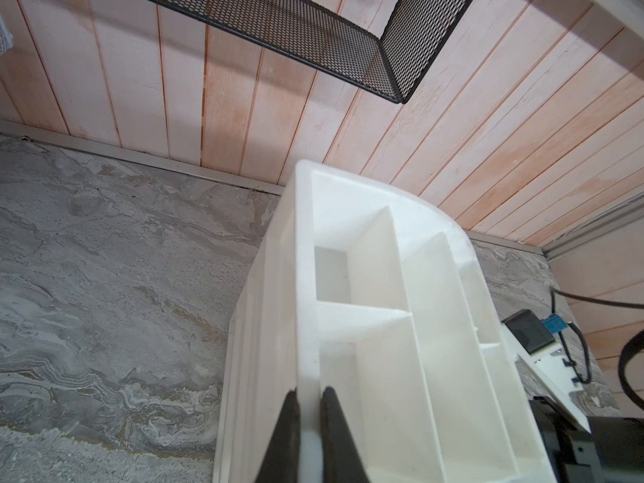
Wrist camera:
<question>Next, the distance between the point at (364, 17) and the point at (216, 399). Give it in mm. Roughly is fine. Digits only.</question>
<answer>436</answer>
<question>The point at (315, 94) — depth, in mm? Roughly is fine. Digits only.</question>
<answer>383</answer>
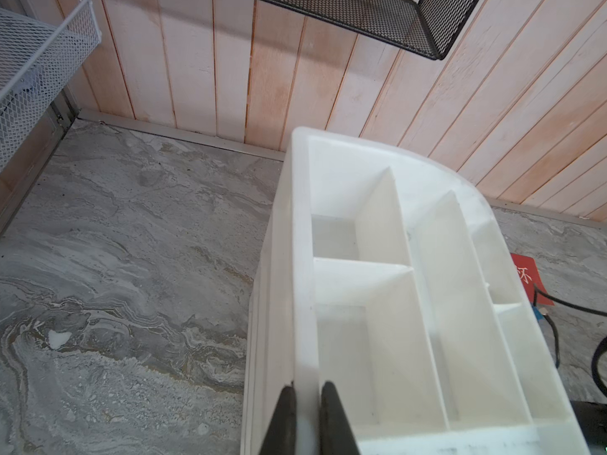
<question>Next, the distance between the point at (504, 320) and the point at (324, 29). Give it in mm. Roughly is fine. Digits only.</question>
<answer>379</answer>
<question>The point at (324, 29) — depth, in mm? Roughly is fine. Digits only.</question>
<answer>380</answer>
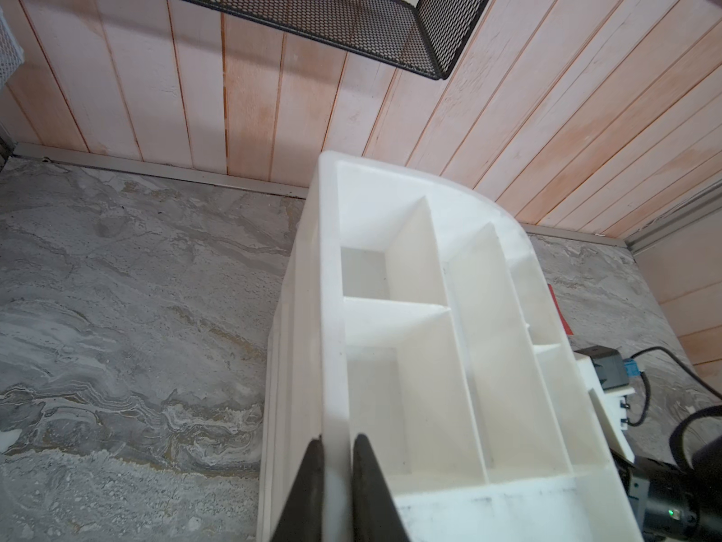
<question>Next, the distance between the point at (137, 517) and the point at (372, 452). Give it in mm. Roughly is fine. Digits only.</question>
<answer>295</answer>
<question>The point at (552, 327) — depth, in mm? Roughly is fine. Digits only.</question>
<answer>206</answer>
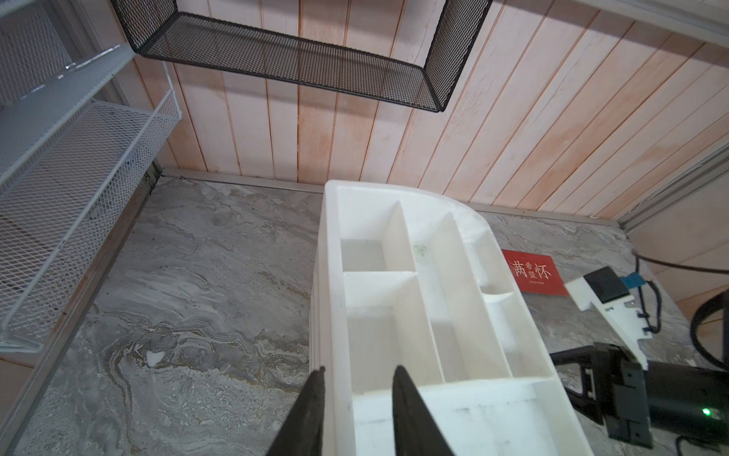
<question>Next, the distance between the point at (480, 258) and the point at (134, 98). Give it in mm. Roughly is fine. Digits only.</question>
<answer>552</answer>
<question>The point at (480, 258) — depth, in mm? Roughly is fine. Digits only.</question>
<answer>244</answer>
